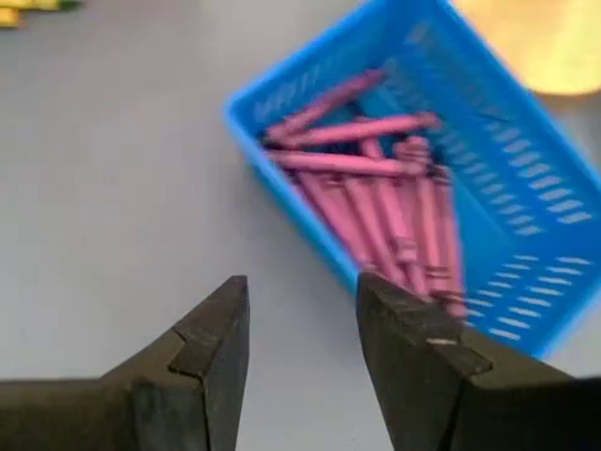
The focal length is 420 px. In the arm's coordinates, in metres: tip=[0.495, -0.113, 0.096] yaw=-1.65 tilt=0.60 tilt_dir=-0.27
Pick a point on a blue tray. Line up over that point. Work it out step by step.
Blue tray: at (550, 230)
Where the gripper would land: (259, 310)
Offset right in the image ≈ 0.139 m
Offset up in the image ≈ 0.038 m
Image right, in the arm's axes = (cos(yaw), sin(yaw)) = (cos(-1.65), sin(-1.65)) = (-0.079, -0.997)
Image up, in the arm's axes = (-sin(yaw), cos(yaw)) = (0.997, -0.079)
Move = offset right · image right + offset up · image up = 0.139 · (-0.079, -0.997) + 0.038 · (0.997, -0.079) = (0.027, -0.142) m
New position = tip + move = (0.495, -0.113) + (0.027, -0.142) = (0.522, -0.255) m
Distance to move = √(0.027² + (-0.142)²) = 0.145 m
Already lined up (within 0.02 m)? 0.145 ≥ 0.02, so no
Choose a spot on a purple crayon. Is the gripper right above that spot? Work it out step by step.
Purple crayon: at (295, 160)
Where the gripper would land: (259, 310)
Offset right in the image ≈ 0.015 m
Offset up in the image ≈ 0.069 m
Image right, in the arm's axes = (cos(yaw), sin(yaw)) = (cos(-1.65), sin(-1.65)) = (-0.079, -0.997)
Image up, in the arm's axes = (-sin(yaw), cos(yaw)) = (0.997, -0.079)
Move = offset right · image right + offset up · image up = 0.015 · (-0.079, -0.997) + 0.069 · (0.997, -0.079) = (0.068, -0.020) m
New position = tip + move = (0.495, -0.113) + (0.068, -0.020) = (0.563, -0.133) m
Distance to move = √(0.068² + (-0.020)²) = 0.071 m
Lined up (within 0.02 m)? 0.071 ≥ 0.02, so no
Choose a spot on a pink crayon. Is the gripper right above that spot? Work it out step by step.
Pink crayon: at (363, 82)
Where the gripper would land: (259, 310)
Offset right in the image ≈ 0.051 m
Offset up in the image ≈ 0.115 m
Image right, in the arm's axes = (cos(yaw), sin(yaw)) = (cos(-1.65), sin(-1.65)) = (-0.079, -0.997)
Image up, in the arm's axes = (-sin(yaw), cos(yaw)) = (0.997, -0.079)
Move = offset right · image right + offset up · image up = 0.051 · (-0.079, -0.997) + 0.115 · (0.997, -0.079) = (0.111, -0.060) m
New position = tip + move = (0.495, -0.113) + (0.111, -0.060) = (0.606, -0.173) m
Distance to move = √(0.111² + (-0.060)²) = 0.126 m
Lined up (within 0.02 m)? 0.126 ≥ 0.02, so no
